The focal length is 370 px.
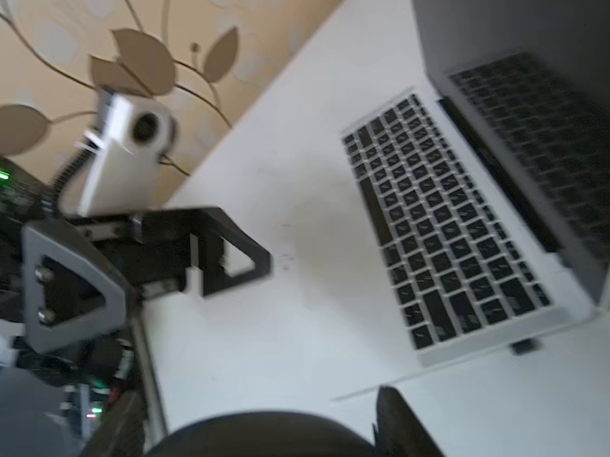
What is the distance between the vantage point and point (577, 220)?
0.818 feet

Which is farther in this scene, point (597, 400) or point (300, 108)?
point (300, 108)

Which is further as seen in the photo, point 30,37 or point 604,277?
point 30,37

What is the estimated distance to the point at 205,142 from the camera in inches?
29.97

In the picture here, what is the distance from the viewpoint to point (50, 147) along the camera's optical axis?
604 mm

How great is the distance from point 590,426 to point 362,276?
0.177 metres

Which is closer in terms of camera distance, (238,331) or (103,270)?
(103,270)

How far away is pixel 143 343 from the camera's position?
1.694 feet

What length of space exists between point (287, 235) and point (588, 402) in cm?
29.3

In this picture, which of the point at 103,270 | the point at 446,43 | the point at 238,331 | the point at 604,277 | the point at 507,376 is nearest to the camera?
the point at 103,270

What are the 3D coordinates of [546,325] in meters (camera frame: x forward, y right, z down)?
(0.282, 0.159, 0.061)

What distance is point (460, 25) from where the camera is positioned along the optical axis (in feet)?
0.935

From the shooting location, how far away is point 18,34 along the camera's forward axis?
499 millimetres

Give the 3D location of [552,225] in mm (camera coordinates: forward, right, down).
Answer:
(290, 169, -3)

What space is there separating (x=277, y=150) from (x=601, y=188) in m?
0.402

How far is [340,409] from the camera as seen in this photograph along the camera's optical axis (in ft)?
1.061

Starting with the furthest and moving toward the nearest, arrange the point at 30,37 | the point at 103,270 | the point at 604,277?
1. the point at 30,37
2. the point at 604,277
3. the point at 103,270

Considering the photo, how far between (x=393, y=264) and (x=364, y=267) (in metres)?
0.029

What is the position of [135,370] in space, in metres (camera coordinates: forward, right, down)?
(0.492, -0.241, 0.188)

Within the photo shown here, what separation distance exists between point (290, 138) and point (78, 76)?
0.391 meters

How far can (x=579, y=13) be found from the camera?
16.4 cm

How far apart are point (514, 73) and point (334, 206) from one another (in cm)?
22.3

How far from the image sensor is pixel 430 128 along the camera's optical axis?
412mm
